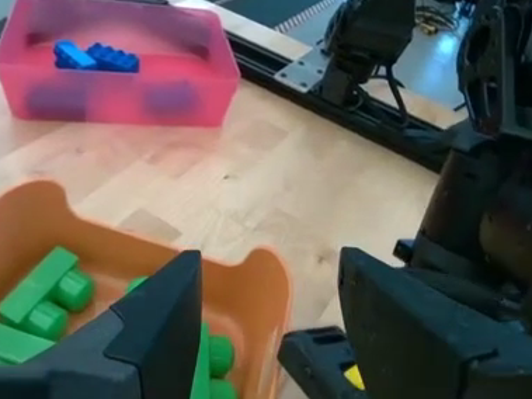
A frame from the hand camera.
**Would nudging the camera rightward bring the green block near (3, 343) closer to the middle of the view?**
no

**Of the two sideways gaps around the orange tray near (28, 224), is the gap to the left border the smaller one?**
yes

**Would the test x < width / 2 evaluate to true for the orange tray near (28, 224)?**
yes

